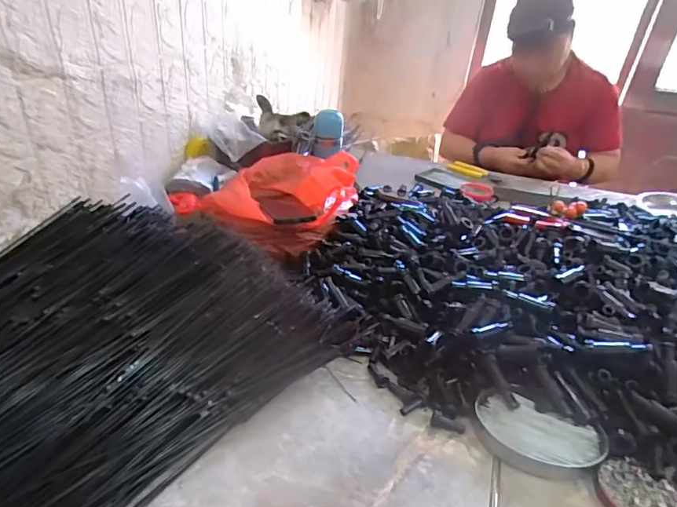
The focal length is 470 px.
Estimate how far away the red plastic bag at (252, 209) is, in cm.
89.4
